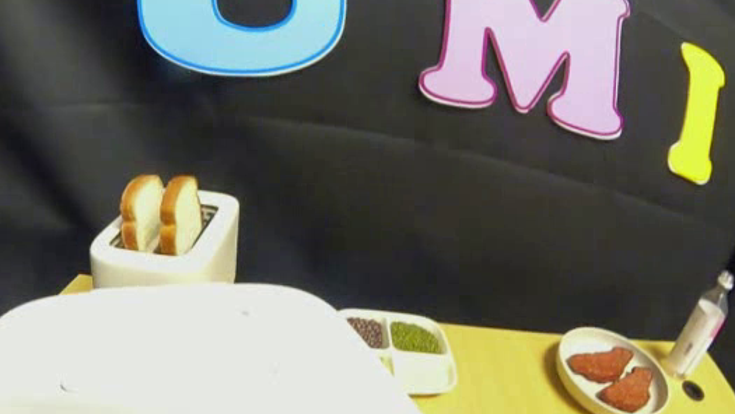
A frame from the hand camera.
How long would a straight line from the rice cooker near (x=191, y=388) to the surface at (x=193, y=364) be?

2.1 centimeters

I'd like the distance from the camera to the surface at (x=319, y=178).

62.4 centimeters

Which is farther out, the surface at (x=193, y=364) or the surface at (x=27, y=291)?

the surface at (x=27, y=291)

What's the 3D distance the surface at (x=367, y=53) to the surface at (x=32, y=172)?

53.1 centimeters

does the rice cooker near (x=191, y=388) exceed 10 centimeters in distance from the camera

yes

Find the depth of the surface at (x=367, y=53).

57.6 centimeters

